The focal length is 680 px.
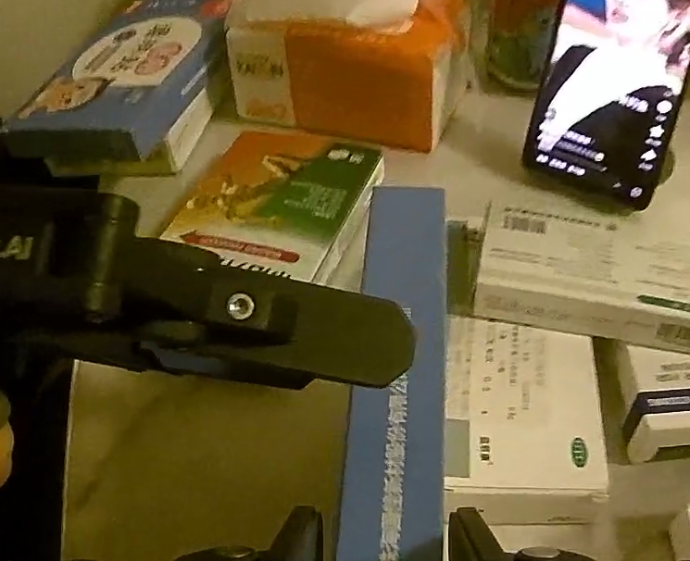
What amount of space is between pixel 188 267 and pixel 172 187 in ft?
0.93

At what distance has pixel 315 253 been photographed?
0.31 metres

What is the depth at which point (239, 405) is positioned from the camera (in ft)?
0.94

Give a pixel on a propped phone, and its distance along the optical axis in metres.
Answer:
[628,45], 0.318 metres

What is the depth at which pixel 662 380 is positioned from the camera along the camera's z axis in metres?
0.24

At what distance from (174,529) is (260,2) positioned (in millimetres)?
285

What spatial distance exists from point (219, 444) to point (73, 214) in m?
0.18

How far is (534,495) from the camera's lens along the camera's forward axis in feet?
0.71

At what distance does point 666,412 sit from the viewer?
0.772ft

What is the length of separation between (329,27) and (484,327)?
0.20m

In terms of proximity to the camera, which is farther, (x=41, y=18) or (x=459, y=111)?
(x=41, y=18)

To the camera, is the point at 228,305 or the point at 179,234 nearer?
the point at 228,305

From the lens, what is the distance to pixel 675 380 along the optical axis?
244mm

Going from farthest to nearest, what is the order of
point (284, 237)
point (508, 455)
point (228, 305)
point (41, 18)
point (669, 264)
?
point (41, 18)
point (284, 237)
point (669, 264)
point (508, 455)
point (228, 305)

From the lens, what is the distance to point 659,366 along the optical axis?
24.9 cm

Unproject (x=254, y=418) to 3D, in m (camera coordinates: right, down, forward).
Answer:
(-0.038, 0.057, 0.282)

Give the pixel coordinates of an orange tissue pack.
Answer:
[353,64]

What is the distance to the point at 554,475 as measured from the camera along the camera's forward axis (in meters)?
0.22

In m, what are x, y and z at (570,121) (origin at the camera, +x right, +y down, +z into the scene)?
(0.117, -0.086, 0.347)

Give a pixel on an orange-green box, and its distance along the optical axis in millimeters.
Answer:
(275, 200), 341 millimeters

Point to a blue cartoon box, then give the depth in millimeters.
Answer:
(129, 82), 384 millimeters
